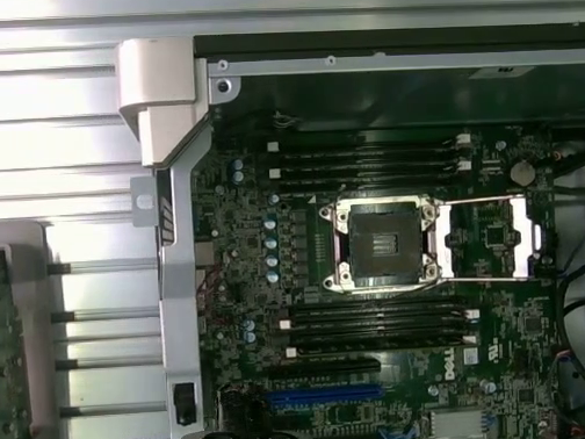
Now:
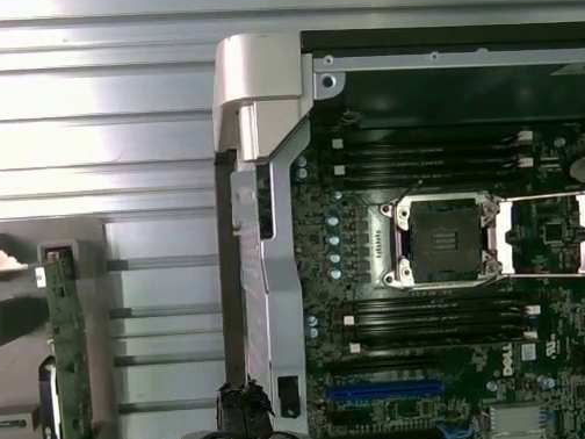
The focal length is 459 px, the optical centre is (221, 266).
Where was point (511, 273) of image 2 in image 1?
[450, 277]
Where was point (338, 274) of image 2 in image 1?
[275, 278]
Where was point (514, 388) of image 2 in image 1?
[456, 392]
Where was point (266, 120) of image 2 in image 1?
[160, 125]
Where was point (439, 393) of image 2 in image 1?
[379, 397]
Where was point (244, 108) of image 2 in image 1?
[141, 113]
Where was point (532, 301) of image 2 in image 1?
[473, 305]
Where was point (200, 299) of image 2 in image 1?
[145, 302]
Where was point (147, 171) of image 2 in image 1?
[88, 174]
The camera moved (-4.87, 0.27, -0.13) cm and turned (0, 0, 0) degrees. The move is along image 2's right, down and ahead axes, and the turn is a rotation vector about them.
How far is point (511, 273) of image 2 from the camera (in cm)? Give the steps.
In image 1: (450, 277)
Lens distortion: small
Without the rotation = (450, 277) rotated by (0, 0, 0) degrees = (450, 277)
Shift in x = 450 - 511 = -61 px
Pixels from centre = 450 - 221 = 229 px
Depth = (focal length * move right - pixels from centre * move ahead) / shift = (459 * (-4.87) - 229 * (-0.13)) / (-61) = (-2235.33 - (-29.77)) / (-61) = -2205.56 / (-61) = 36.2 cm
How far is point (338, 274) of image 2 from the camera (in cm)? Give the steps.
In image 1: (275, 278)
Lens distortion: small
Without the rotation = (275, 278) rotated by (0, 0, 0) degrees = (275, 278)
Shift in x = 275 - 338 = -63 px
Pixels from centre = 275 - 221 = 54 px
Depth = (focal length * move right - pixels from centre * move ahead) / shift = (459 * (-4.87) - 54 * (-0.13)) / (-63) = (-2235.33 - (-7.02)) / (-63) = -2228.31 / (-63) = 35.4 cm
